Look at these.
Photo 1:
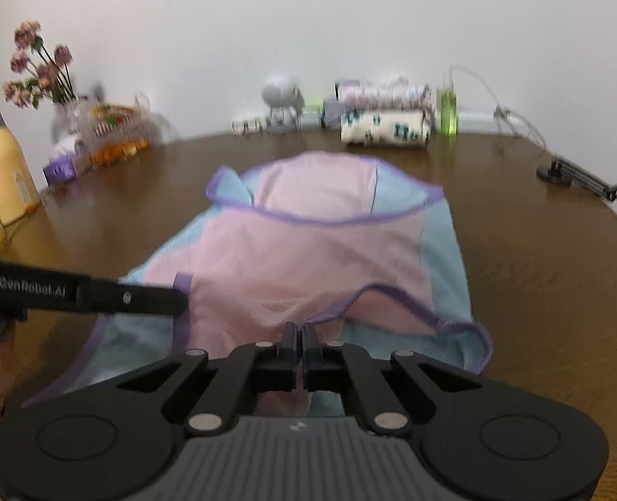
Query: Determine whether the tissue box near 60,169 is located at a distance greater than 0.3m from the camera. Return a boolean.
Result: true
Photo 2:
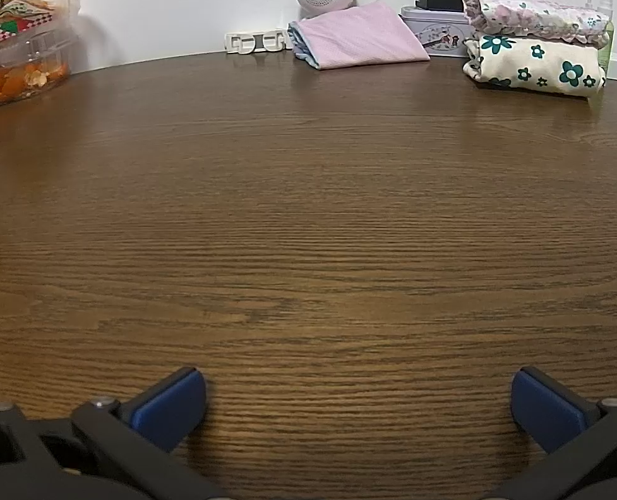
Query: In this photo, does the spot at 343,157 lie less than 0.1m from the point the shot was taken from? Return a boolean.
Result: false
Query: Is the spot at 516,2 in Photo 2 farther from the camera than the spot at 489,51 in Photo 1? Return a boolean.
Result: false
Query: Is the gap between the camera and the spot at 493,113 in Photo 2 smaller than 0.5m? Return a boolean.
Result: true
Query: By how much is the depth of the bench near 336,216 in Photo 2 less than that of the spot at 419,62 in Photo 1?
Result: 0.330m
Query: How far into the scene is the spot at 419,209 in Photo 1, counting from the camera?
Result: approximately 0.301m
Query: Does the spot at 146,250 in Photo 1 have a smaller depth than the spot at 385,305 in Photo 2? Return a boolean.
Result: false
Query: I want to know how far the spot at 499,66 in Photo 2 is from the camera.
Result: approximately 0.424m
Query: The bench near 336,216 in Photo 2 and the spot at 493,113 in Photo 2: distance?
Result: approximately 0.225m
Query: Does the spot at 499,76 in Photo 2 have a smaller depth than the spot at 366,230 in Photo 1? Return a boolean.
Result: false
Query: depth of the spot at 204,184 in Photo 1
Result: approximately 0.464m
